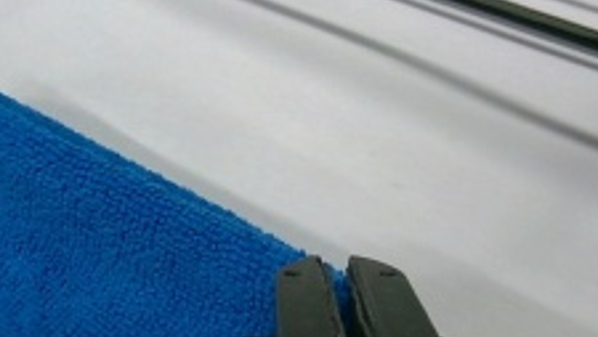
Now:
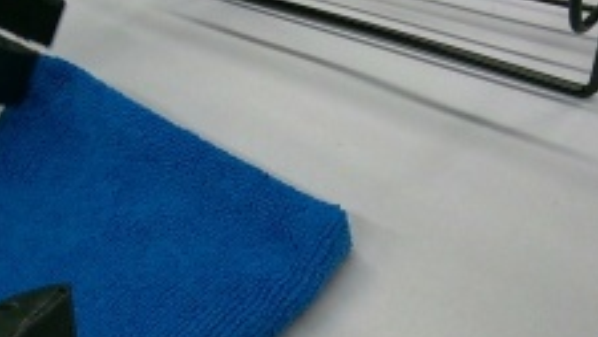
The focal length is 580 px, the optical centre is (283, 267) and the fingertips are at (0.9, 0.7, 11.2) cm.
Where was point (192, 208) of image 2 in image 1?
[161, 301]
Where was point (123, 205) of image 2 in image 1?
[54, 298]
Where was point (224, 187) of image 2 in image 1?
[205, 272]
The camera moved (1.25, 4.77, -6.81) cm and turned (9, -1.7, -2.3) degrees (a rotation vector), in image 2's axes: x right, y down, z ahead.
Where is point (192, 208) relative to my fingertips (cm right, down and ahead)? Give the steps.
In image 1: (161, 301)
Lens distortion: small
Without the rotation = (161, 301) rotated by (-9, 1.7, 2.3) degrees = (173, 389)
Disparity in y = 389 - 208 = 181 px
Pixels from centre = 389 - 267 = 122 px
Depth = (focal length × move down - pixels from centre × move ahead) / disparity = (580 × 4.77 - 122 × (-6.81)) / 181 = (2766.6 - (-830.82)) / 181 = 3597.42 / 181 = 19.9 cm
Right of the camera = (x - centre x) × depth / focal length = (192 - 283) × 19.9 / 580 = -3.1 cm
Down from the camera = (y - centre y) × depth / focal length = (208 - 267) × 19.9 / 580 = -2.0 cm
From the fingertips = (right, down, depth) - fingertips = (-3.1, -2.0, 19.9) - (0.9, 0.7, 11.2) = (-4.0, -2.7, 8.7) cm
Between the fingers? no
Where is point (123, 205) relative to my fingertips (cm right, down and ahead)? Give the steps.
In image 1: (54, 298)
Lens distortion: small
Without the rotation = (54, 298) rotated by (-9, 1.7, 2.3) degrees = (67, 381)
Disparity in y = 381 - 205 = 176 px
Pixels from centre = 381 - 267 = 114 px
Depth = (focal length × move down - pixels from centre × move ahead) / disparity = (580 × 4.77 - 114 × (-6.81)) / 176 = (2766.6 - (-776.34)) / 176 = 3542.94 / 176 = 20.1 cm
Right of the camera = (x - centre x) × depth / focal length = (123 - 283) × 20.1 / 580 = -5.5 cm
Down from the camera = (y - centre y) × depth / focal length = (205 - 267) × 20.1 / 580 = -2.1 cm
From the fingertips = (right, down, depth) - fingertips = (-5.5, -2.1, 20.1) - (0.9, 0.7, 11.2) = (-6.4, -2.8, 8.9) cm
Between the fingers? no
